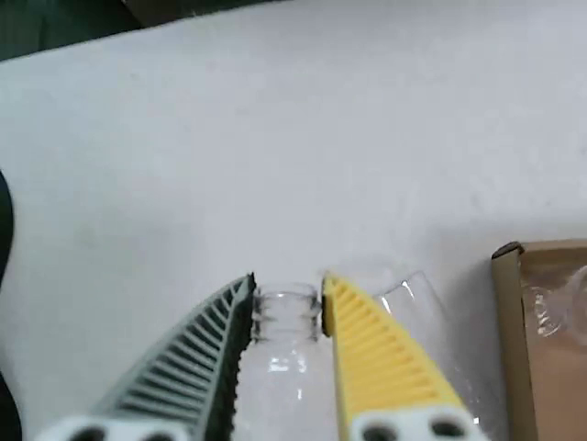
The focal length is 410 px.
The uncapped bottle at pixel <286, 317> closer than the cardboard box at pixel <511, 313>? Write 1 for yes and 0 for no. 1
How much distance separates the camera from the point at <226, 19>? Roughly is fine. 33 cm
Tell me how far into the scene the point at <80, 353> sits, measured from the camera. Roughly is fine. 29 cm
